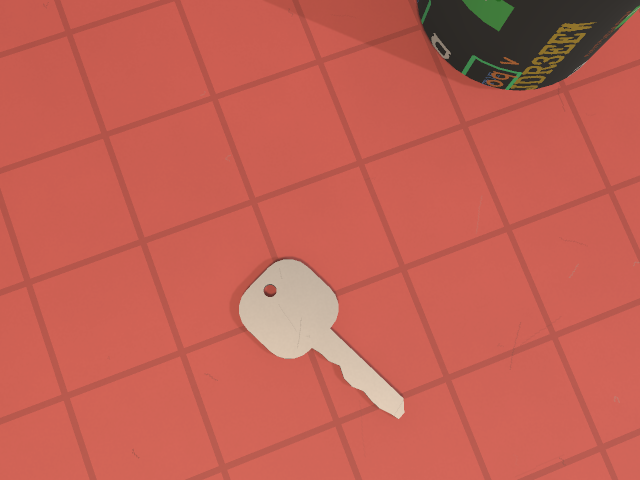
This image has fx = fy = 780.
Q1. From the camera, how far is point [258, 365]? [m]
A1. ~0.24 m

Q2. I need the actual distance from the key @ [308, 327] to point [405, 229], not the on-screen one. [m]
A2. ~0.04 m

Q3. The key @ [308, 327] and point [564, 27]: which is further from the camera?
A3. The key @ [308, 327]

